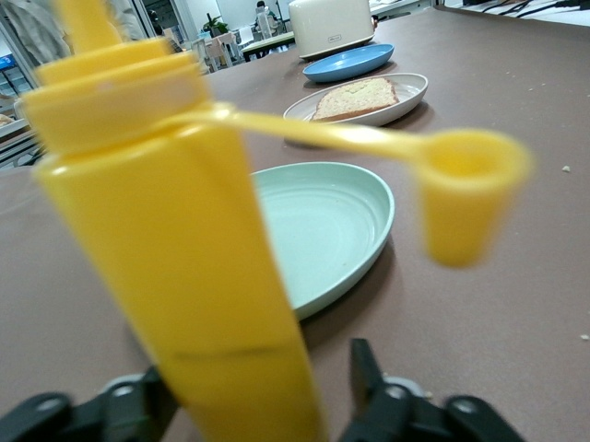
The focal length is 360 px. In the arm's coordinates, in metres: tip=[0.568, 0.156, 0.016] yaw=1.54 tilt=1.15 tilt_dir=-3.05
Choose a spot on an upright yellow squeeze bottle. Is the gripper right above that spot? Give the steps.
Upright yellow squeeze bottle: at (194, 275)
Going straight down, the gripper lands at: (288, 381)
Error right in the image ≈ 0.010 m, after correcting for the viewing angle (in raw pixels, the point is left of the landing spot)
Error up in the image ≈ -0.046 m, after correcting for the viewing angle (in raw pixels, the point is above the landing spot)
Image right, in the arm's axes = (cos(yaw), sin(yaw)) = (cos(1.54), sin(1.54)) = (0.031, 1.000)
Image up, in the arm's axes = (-sin(yaw), cos(yaw)) = (-1.000, 0.031)
Move = error right × image right + error up × image up = 0.010 × (0.031, 1.000) + (-0.046) × (-1.000, 0.031) = (0.046, 0.009) m
Goal = tip + move = (0.568, 0.156) + (0.046, 0.009) = (0.614, 0.165) m
Length of the move = √(0.046² + 0.009²) = 0.047 m
Lined up (within 0.02 m)? 0.047 ≥ 0.02, so no
